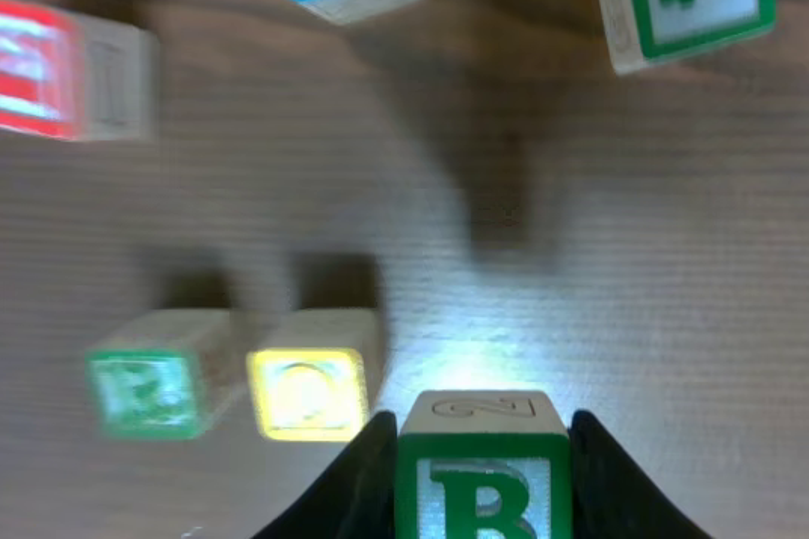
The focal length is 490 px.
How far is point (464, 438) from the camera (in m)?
0.075
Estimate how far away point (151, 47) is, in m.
0.142
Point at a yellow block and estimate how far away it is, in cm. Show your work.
Location: (308, 382)
Endpoints: (254, 394), (366, 394)
Apparent size = 366 − 254 = 112 px
True size ≈ 3.3 cm
Depth = focal length × true size / apparent size = 490 × 3.3 / 112 = 14.4 cm
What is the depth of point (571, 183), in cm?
14.8
